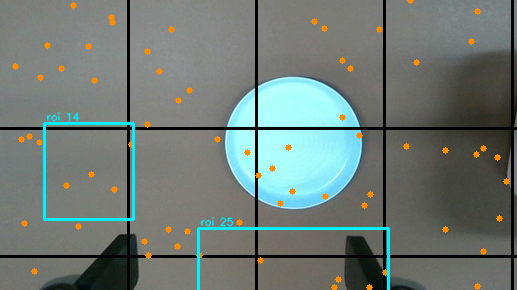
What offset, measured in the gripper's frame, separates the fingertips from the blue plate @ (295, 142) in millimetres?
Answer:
55 millimetres to the right / 5 millimetres up / 330 millimetres forward.
